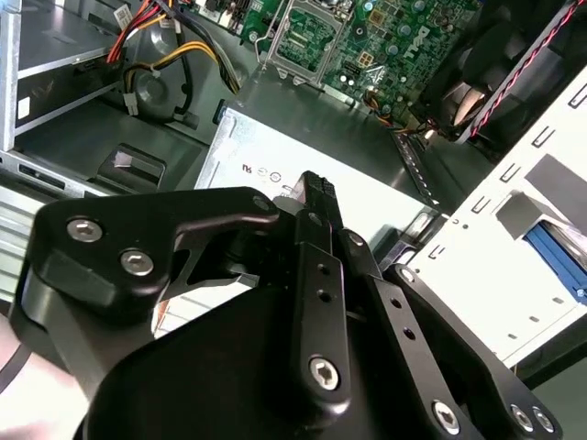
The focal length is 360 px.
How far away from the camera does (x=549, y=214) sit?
0.353 meters

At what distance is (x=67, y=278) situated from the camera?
0.066 m

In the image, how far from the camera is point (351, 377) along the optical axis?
0.075 metres

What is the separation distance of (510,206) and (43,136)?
43.0 cm

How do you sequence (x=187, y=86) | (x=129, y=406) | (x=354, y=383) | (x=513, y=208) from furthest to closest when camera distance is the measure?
1. (x=513, y=208)
2. (x=187, y=86)
3. (x=354, y=383)
4. (x=129, y=406)

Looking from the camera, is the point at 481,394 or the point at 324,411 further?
the point at 481,394

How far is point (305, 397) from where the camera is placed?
0.057 meters

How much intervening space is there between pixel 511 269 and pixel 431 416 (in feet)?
1.478

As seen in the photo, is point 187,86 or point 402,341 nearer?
point 402,341

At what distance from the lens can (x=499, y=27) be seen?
207 millimetres

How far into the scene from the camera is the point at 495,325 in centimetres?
49.3

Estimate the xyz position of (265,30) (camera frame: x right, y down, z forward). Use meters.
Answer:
(-0.022, -0.154, 0.296)

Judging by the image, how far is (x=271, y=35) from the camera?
289mm

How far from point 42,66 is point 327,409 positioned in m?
0.252

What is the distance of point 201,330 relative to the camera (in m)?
0.069

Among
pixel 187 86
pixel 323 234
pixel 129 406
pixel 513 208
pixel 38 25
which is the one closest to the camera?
pixel 129 406

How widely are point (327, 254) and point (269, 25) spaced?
25.1cm

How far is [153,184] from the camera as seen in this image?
224mm

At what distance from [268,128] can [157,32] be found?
7.54 inches

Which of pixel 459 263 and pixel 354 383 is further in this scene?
pixel 459 263

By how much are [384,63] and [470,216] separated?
0.166 metres

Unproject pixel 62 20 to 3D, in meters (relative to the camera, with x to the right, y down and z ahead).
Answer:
(-0.178, -0.154, 0.278)

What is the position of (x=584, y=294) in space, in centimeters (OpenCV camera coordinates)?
(23.3, 6.1, 28.6)
